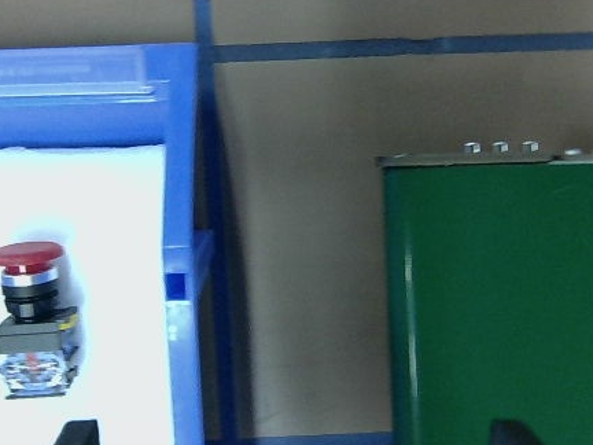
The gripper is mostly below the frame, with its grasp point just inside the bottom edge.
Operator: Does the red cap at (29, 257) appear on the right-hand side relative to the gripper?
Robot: No.
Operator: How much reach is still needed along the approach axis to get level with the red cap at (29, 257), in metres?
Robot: Approximately 0.162 m.
